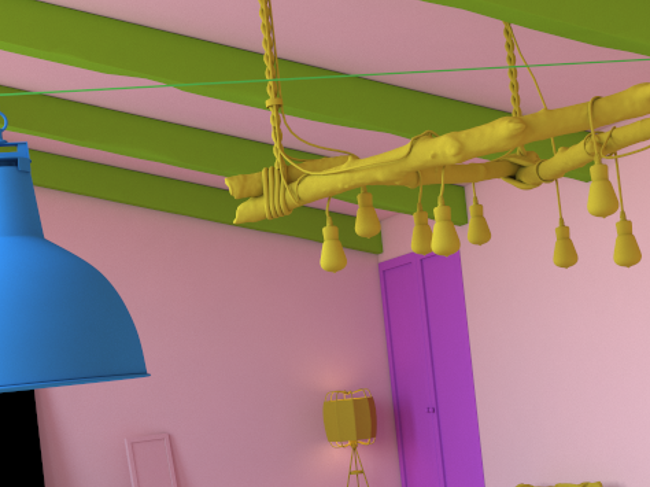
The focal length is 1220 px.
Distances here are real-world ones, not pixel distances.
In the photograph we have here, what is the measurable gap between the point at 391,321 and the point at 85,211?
2.85m

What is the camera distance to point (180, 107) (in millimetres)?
8221

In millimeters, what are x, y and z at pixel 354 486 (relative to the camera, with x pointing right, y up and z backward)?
(262, -2140, -10636)

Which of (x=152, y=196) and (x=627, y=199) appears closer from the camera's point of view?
(x=627, y=199)

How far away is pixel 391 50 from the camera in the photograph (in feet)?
21.7

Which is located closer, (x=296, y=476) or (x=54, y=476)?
(x=54, y=476)

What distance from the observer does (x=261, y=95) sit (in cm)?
691

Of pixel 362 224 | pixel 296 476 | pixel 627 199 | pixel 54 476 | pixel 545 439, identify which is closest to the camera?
pixel 362 224

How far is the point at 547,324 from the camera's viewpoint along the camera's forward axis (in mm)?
8202

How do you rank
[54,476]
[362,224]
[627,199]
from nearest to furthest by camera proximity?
[362,224]
[627,199]
[54,476]

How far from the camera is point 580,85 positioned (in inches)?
267

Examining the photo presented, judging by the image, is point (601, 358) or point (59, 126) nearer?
point (601, 358)

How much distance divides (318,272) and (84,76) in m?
3.59

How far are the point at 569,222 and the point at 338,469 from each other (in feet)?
12.3

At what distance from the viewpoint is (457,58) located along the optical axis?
6.61 meters

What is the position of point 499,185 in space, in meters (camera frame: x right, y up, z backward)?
(1.22, 0.40, -8.73)

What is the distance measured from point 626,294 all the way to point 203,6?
3.01 m

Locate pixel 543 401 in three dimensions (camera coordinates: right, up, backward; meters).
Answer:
(1.48, -1.07, -8.31)

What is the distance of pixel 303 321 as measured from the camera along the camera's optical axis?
10.7 metres

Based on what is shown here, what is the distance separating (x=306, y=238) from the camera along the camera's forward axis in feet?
35.1

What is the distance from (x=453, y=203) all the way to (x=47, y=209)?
3.39 meters

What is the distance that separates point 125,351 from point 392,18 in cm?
410

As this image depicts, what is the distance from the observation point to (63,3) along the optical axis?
6.57 metres
